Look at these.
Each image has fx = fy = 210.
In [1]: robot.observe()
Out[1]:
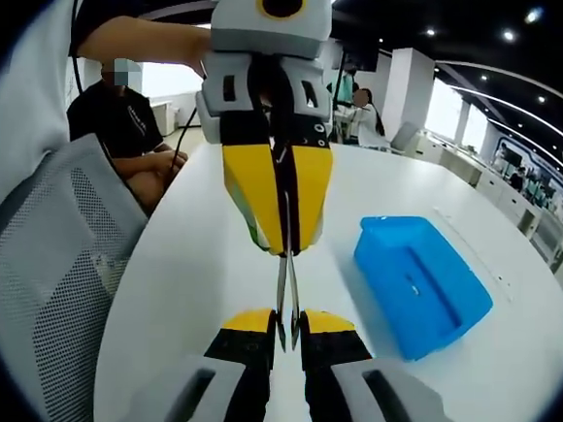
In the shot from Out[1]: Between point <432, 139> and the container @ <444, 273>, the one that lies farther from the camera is point <432, 139>.
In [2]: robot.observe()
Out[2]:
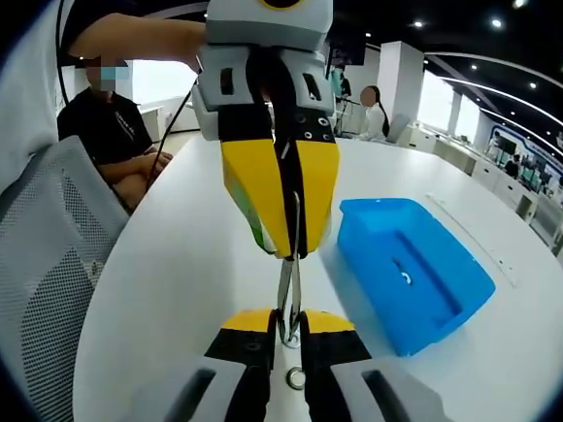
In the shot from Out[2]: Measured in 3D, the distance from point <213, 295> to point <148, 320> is 6.7cm.
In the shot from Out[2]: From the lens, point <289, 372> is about 11.2cm away.
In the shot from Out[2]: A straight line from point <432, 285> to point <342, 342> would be 18.4cm long.
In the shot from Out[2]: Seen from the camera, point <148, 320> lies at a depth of 13.0cm.
